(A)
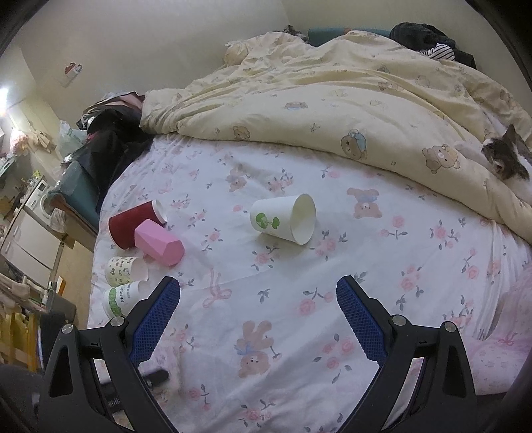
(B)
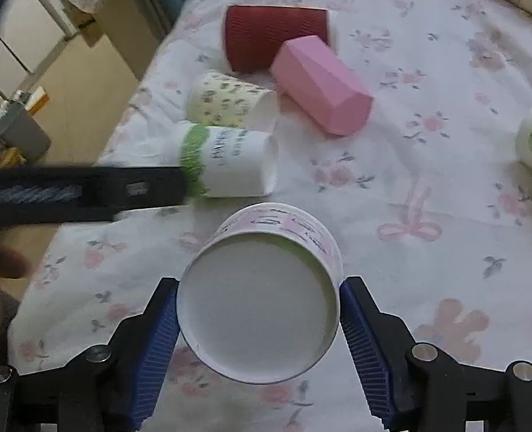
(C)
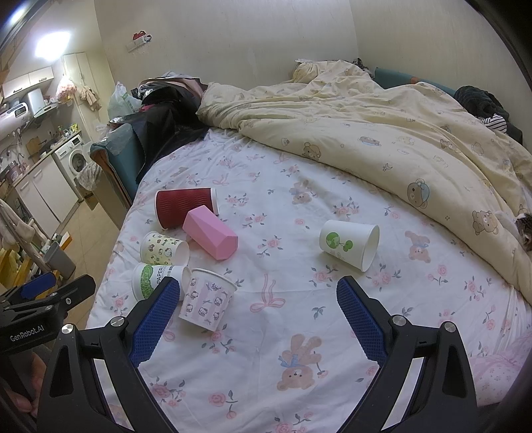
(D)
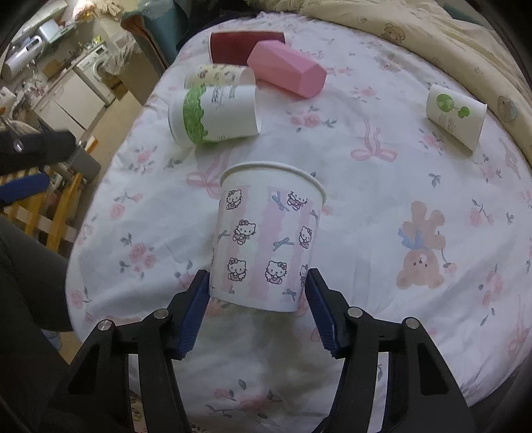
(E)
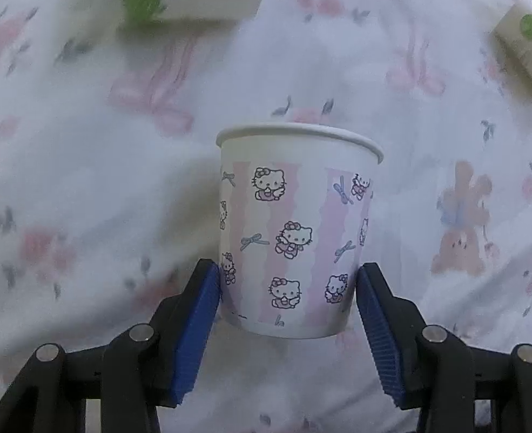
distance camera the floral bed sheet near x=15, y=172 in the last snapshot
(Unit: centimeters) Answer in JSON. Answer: {"estimate_cm": 13.5}
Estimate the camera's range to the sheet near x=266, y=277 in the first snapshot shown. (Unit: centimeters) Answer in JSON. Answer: {"estimate_cm": 28.2}
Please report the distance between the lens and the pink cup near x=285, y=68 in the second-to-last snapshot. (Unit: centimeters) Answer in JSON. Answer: {"estimate_cm": 18.9}
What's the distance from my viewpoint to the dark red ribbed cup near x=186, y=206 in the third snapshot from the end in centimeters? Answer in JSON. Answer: {"estimate_cm": 38.9}
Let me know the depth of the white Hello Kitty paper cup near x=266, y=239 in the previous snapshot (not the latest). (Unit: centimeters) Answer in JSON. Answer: {"estimate_cm": 9.4}
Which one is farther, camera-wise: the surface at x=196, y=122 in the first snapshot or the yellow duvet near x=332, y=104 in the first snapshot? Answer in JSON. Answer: {"estimate": "surface at x=196, y=122 in the first snapshot"}
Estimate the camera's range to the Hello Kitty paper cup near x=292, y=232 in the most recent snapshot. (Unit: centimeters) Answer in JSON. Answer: {"estimate_cm": 10.2}
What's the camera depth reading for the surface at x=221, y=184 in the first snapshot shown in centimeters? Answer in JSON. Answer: {"estimate_cm": 44.5}
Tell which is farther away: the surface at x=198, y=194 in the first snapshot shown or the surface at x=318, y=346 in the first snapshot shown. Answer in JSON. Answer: {"estimate": "surface at x=198, y=194 in the first snapshot shown"}
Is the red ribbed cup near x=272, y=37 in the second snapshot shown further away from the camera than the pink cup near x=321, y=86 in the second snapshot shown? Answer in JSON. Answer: {"estimate": true}
